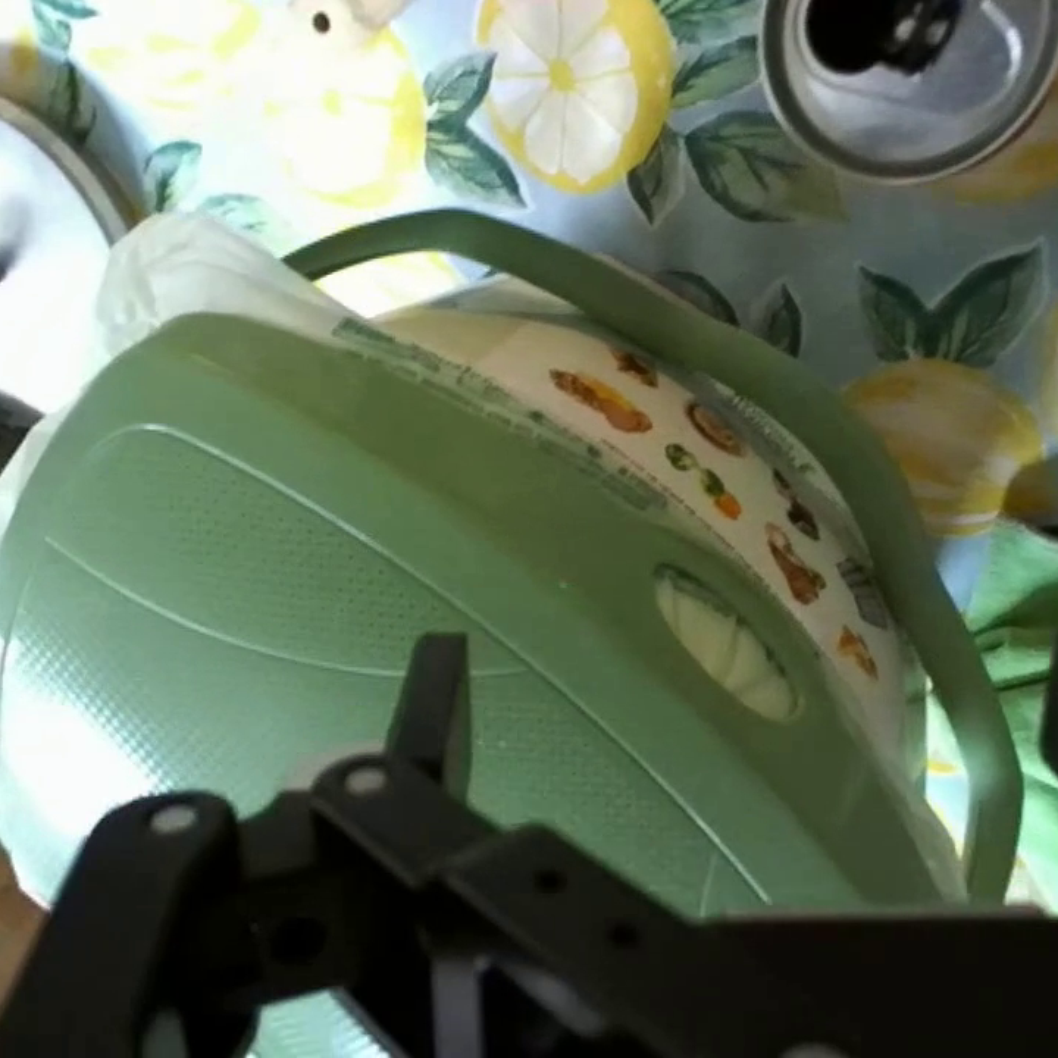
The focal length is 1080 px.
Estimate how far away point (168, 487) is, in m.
0.240
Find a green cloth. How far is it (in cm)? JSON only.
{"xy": [1042, 592], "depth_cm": 38.3}
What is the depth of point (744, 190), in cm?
37.0
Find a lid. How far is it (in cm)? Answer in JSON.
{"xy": [898, 108], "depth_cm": 20.1}
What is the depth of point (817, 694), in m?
0.246
